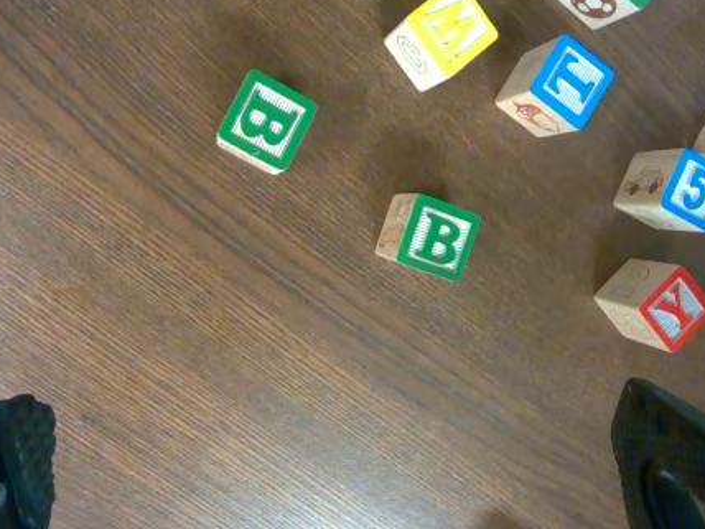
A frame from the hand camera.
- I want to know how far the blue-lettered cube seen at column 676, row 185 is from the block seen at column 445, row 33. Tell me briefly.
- Around 12.6 centimeters.
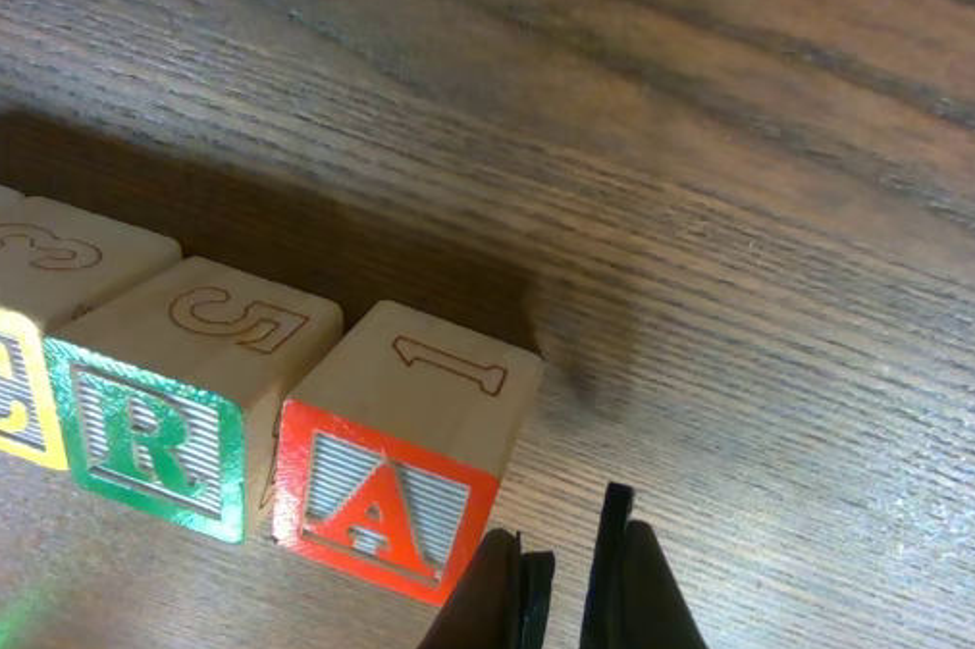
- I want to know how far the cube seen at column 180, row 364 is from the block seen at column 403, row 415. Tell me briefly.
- Around 3.1 centimeters.
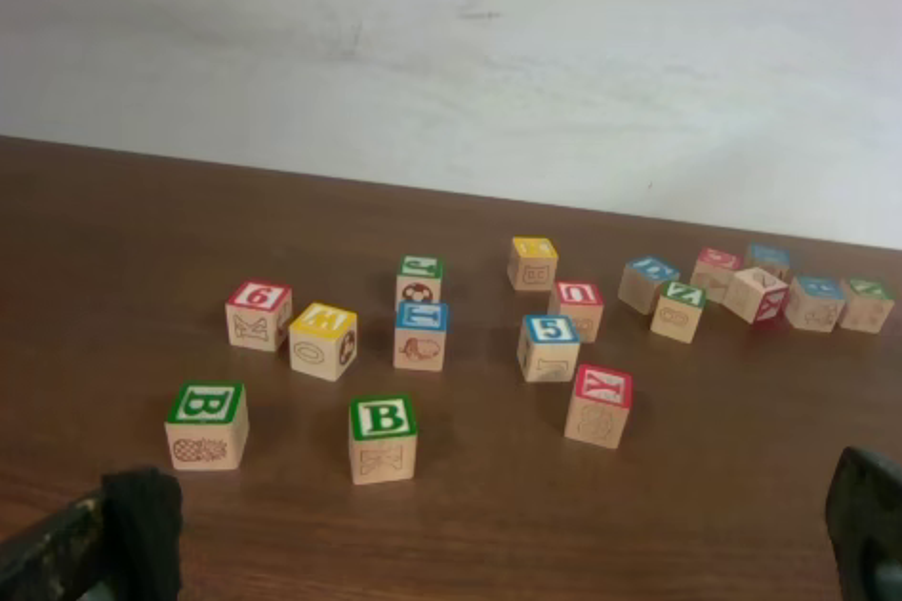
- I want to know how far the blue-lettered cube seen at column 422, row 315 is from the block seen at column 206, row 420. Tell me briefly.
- Around 13.5 centimeters.
